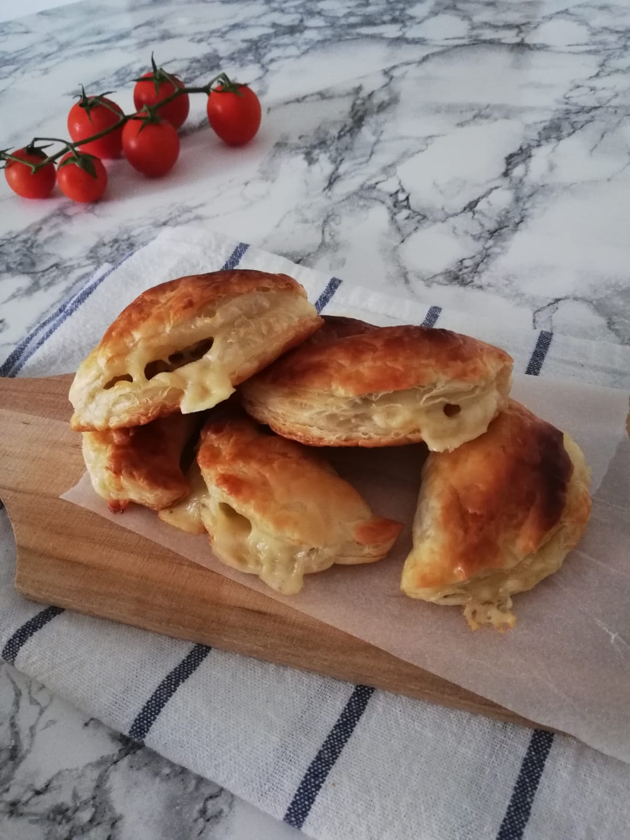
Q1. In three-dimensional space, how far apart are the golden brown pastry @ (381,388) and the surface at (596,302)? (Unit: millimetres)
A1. About 276 millimetres apart.

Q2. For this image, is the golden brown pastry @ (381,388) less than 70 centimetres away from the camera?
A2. yep

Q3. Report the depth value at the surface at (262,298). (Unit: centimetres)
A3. The depth is 50.9 centimetres.

